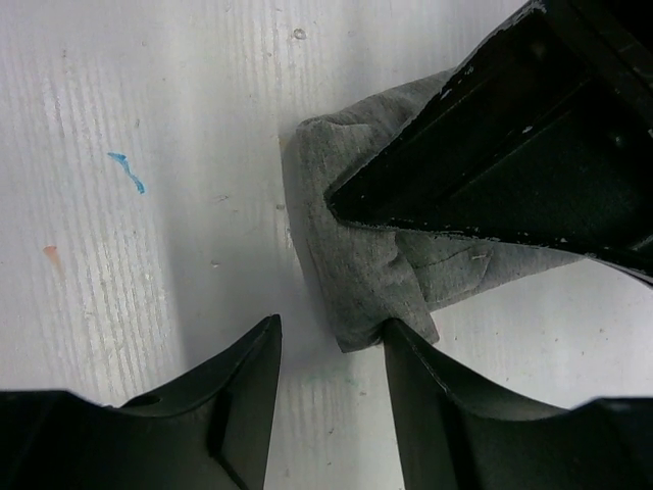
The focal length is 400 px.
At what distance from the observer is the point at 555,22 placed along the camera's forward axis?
0.300ft

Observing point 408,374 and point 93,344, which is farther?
point 93,344

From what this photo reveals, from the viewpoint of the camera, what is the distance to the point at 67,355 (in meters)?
0.135

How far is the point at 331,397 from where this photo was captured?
0.166 m

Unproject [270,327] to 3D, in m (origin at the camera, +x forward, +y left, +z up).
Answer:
(0.131, 0.021, -0.025)

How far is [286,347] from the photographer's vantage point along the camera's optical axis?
0.159 m

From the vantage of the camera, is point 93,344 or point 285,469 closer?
point 93,344

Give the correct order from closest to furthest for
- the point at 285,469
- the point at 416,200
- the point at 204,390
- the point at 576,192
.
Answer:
the point at 204,390, the point at 576,192, the point at 416,200, the point at 285,469

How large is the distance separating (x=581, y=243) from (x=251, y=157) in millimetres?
109

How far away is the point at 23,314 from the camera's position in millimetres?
130

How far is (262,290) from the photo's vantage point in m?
0.154

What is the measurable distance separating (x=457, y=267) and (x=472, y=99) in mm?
72

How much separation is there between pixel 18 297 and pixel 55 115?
0.060 m

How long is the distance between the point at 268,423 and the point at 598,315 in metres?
0.183

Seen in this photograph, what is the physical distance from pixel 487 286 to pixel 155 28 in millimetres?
158

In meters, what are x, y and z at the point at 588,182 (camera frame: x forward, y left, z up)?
(0.100, -0.064, 0.017)

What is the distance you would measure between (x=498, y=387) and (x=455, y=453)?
0.104 ft

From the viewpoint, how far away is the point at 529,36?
9.7 centimetres

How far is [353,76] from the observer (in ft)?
0.516

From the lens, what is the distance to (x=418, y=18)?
164mm

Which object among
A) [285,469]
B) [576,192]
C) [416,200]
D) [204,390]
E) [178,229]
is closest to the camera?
[204,390]

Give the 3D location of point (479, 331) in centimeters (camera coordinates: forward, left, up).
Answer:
(18.6, -6.7, -3.7)

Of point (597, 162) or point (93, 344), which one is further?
point (93, 344)
